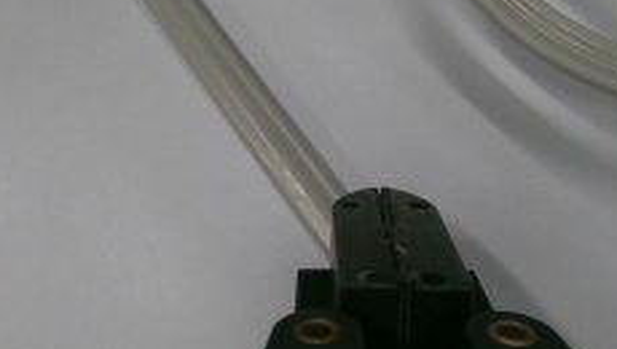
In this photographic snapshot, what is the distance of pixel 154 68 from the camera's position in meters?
0.147

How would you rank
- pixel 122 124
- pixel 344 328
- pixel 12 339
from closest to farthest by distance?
pixel 344 328
pixel 12 339
pixel 122 124

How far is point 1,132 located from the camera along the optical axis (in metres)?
0.143

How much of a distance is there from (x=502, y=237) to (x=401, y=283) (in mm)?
56

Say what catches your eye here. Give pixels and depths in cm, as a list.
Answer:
- bar (213, 60): 14.6 cm

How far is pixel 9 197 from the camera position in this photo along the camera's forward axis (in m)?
0.135

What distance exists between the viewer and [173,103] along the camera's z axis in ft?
0.466

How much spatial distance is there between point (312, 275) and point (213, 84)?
71 mm

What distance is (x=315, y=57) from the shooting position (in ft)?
0.474

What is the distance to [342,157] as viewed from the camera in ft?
0.434

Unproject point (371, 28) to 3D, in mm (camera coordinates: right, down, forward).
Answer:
(16, -37, 147)

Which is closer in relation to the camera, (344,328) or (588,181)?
(344,328)

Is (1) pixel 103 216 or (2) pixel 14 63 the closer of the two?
(1) pixel 103 216

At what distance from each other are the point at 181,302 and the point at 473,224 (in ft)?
0.208

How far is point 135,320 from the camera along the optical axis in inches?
4.73

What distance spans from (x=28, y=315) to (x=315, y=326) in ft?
0.263

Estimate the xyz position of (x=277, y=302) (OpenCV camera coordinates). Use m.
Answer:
(-0.006, 0.026, 0.119)

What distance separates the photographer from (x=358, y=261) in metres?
0.078
